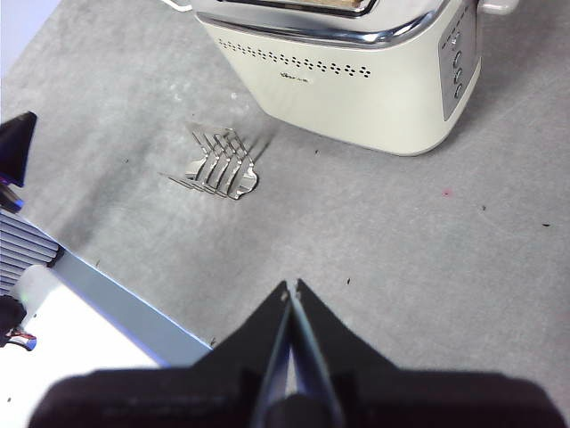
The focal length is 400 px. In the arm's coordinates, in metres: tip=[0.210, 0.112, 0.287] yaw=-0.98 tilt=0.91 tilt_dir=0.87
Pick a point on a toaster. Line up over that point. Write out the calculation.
Toaster: pixel (378, 75)
Going straight down, the gripper lands at: (391, 388)
Gap right in the picture ≈ 0.028 m (measured parallel to the ground, though from here the point appears left of the landing spot)
Gap up in the picture ≈ 0.215 m
Picture right, in the arm's axes = (cos(yaw), sin(yaw)) = (cos(-0.98), sin(-0.98)) = (0.557, -0.830)
Picture up, in the arm's axes = (-sin(yaw), cos(yaw)) = (0.830, 0.557)
Move = gap right · picture right + gap up · picture up = 0.028 · (0.557, -0.830) + 0.215 · (0.830, 0.557) = (0.194, 0.097) m
Goal = tip + move = (0.210, 0.112) + (0.194, 0.097) = (0.404, 0.209) m
Distance to move = √(0.194² + 0.097²) = 0.217 m
Lined up before the move (within 0.02 m)? 0.217 ≥ 0.02, so no
